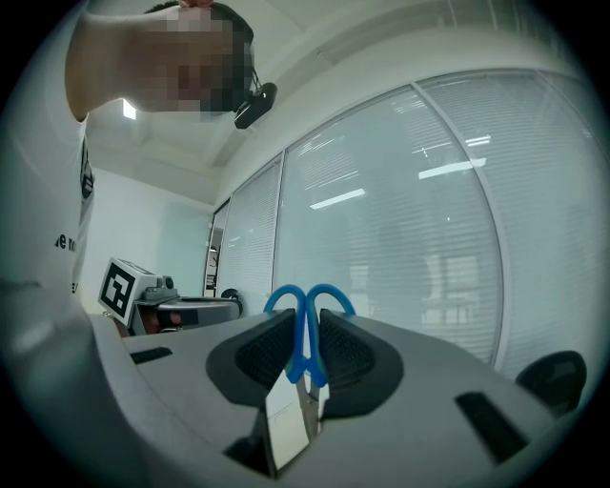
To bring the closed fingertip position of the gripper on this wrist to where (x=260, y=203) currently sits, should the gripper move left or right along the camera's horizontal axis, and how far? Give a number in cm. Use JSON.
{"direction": "left", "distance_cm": 36.9}

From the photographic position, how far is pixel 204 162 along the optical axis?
7.280 feet

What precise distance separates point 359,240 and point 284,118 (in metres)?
1.534

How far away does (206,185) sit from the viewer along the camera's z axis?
2.252 meters

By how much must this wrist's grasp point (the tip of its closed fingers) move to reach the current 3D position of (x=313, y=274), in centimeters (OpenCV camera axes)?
(4.4, 10.9, 58.6)

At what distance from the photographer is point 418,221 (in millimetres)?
433

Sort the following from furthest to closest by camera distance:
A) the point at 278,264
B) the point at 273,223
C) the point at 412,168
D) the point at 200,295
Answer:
the point at 200,295 > the point at 273,223 > the point at 278,264 > the point at 412,168

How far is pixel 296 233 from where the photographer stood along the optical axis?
0.819m

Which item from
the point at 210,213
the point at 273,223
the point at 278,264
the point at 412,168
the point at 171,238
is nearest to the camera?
the point at 412,168

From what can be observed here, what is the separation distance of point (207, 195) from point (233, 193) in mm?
1067

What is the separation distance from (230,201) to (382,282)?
73.19 inches

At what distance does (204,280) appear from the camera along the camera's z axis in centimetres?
206.5

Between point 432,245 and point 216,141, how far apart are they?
283.5cm

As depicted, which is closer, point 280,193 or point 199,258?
point 280,193

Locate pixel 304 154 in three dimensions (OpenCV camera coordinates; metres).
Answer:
(-0.006, -0.612, 0.925)

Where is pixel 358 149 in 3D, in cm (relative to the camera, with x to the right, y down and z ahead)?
(27.6, -47.9, 64.6)

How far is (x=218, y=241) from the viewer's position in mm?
2272

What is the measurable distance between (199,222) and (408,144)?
2.756 metres

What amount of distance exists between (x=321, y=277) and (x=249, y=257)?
68.1cm

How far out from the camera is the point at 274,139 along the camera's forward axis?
126.7cm

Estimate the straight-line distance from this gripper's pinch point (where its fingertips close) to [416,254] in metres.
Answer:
0.501

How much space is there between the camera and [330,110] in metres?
0.824

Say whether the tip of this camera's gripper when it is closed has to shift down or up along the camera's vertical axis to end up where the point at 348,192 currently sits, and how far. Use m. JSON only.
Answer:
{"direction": "up", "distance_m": 0.290}

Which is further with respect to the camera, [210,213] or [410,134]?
[210,213]

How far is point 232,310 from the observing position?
0.165 metres

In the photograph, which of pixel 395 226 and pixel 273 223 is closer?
pixel 395 226

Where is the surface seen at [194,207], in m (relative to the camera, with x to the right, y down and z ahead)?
(-1.863, -0.582, 2.051)
